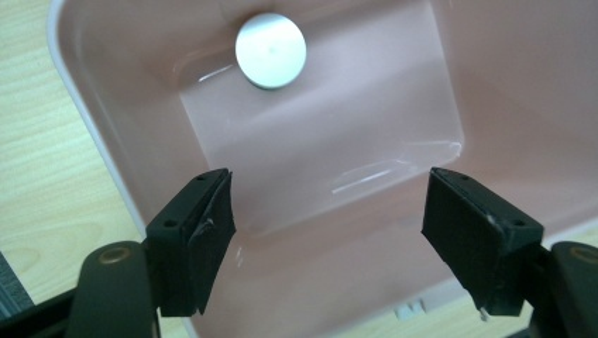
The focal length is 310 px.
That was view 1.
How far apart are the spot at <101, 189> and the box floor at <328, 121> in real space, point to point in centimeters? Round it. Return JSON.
{"value_cm": 18}
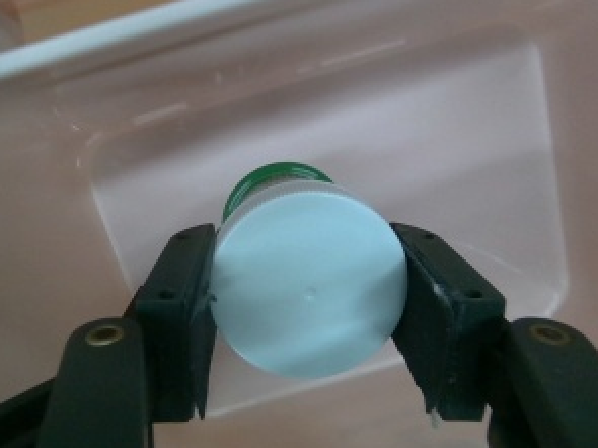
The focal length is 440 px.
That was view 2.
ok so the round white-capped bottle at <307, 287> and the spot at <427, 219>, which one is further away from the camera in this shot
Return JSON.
{"value": "spot at <427, 219>"}
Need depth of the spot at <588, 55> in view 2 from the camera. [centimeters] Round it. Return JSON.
{"value_cm": 19}
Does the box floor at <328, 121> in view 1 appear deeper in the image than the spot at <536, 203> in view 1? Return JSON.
{"value": true}
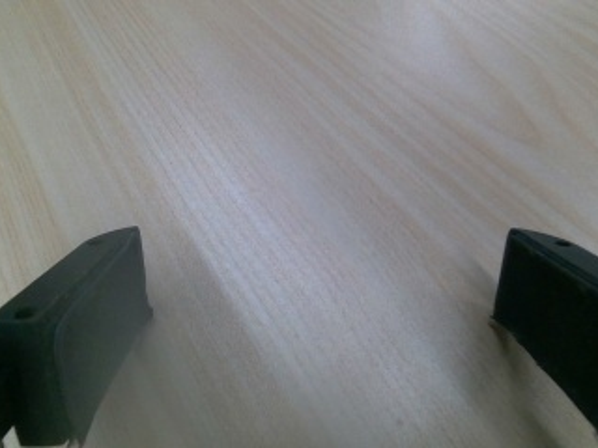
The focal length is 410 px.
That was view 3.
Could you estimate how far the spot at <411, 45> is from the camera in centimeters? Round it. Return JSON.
{"value_cm": 18}
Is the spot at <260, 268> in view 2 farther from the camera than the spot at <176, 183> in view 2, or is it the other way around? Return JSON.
{"value": "spot at <176, 183> in view 2"}
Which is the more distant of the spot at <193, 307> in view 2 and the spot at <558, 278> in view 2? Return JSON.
{"value": "spot at <558, 278> in view 2"}
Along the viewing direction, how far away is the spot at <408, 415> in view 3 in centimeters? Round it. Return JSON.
{"value_cm": 11}
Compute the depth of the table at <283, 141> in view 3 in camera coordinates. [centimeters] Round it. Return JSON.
{"value_cm": 15}
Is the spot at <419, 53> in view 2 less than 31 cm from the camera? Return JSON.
{"value": true}
